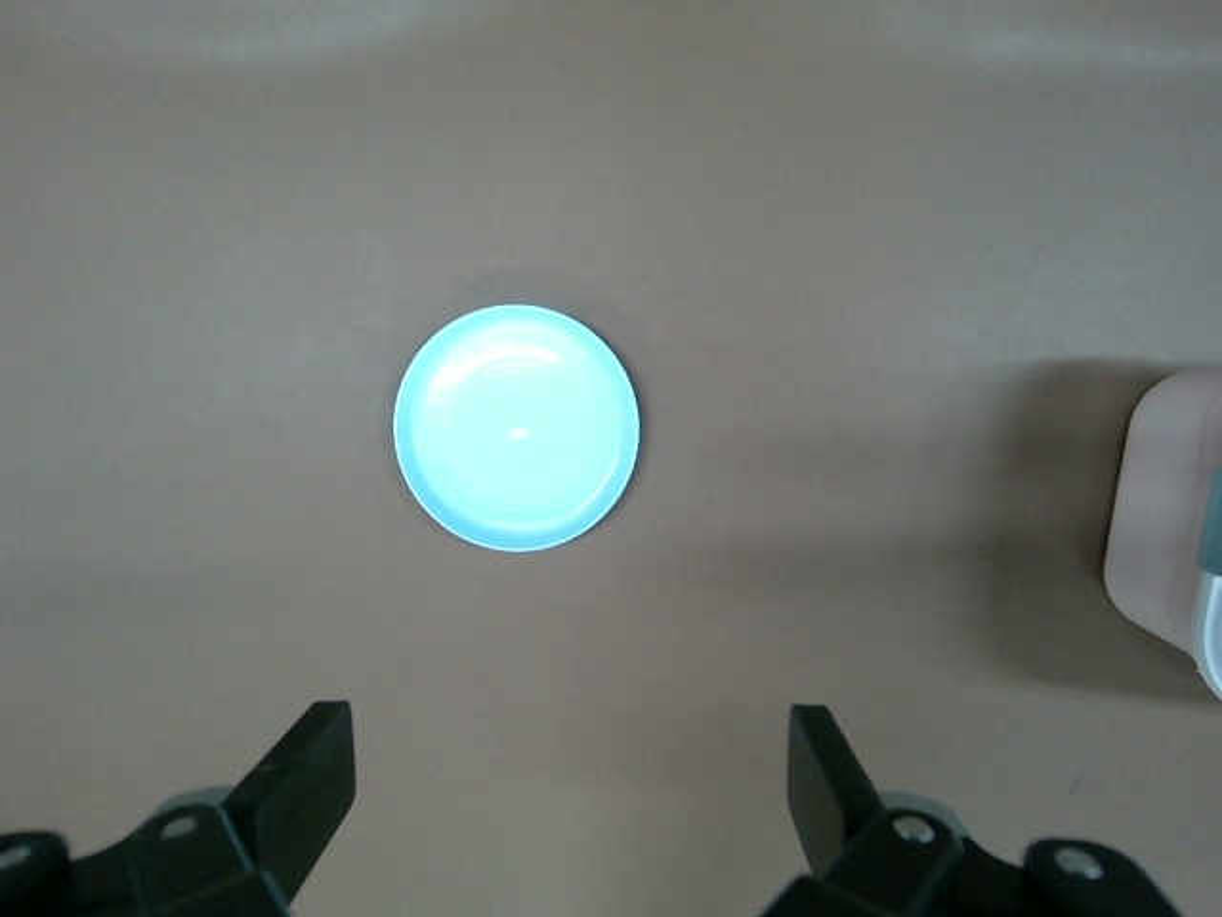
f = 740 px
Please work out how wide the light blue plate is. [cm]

Just about 18.7cm.

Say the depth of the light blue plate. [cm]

The camera is 57.2cm from the light blue plate.

